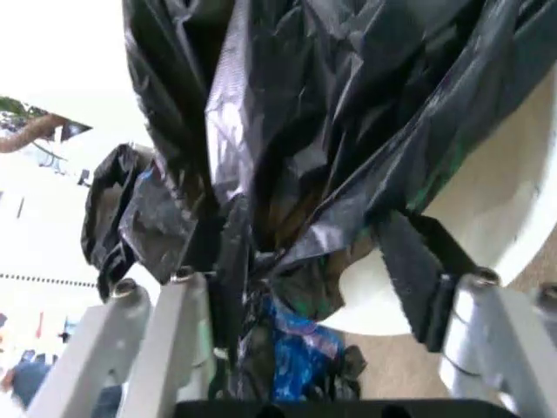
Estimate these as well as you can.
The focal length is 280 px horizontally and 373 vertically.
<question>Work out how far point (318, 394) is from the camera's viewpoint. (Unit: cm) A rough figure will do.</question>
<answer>66 cm</answer>
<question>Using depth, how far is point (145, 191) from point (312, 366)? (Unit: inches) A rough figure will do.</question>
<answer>20 in</answer>
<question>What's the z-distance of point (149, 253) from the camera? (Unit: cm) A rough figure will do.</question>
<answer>62 cm</answer>
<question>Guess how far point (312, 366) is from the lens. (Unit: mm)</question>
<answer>676 mm</answer>
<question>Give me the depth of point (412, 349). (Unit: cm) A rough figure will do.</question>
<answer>54 cm</answer>
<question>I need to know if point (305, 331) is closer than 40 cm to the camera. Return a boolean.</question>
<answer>false</answer>
